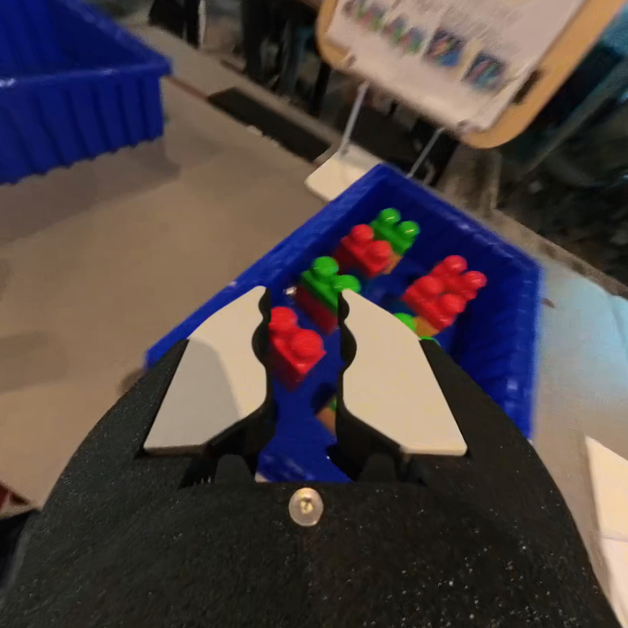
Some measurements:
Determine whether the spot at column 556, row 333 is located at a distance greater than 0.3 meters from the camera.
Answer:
Yep.
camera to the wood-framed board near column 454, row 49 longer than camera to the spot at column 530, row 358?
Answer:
Yep.
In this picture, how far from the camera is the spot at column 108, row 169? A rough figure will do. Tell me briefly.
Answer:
Roughly 0.38 meters from the viewpoint.
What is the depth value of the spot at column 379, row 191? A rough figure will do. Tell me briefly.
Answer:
Around 0.42 meters.
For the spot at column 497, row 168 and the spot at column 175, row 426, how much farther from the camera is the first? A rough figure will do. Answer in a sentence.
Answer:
The spot at column 497, row 168 is farther by 2.95 meters.
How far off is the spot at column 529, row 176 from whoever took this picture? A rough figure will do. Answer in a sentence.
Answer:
It's roughly 2.67 meters from the lens.
